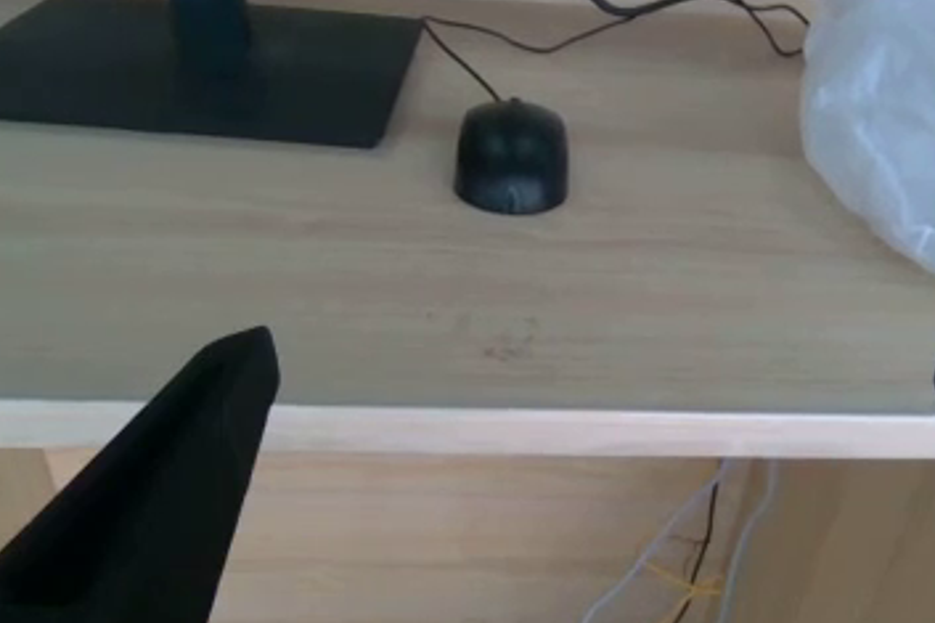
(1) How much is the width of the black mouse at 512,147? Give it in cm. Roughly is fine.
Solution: Around 5 centimeters, I'd say.
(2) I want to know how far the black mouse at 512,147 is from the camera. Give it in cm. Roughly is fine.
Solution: Approximately 38 centimeters.
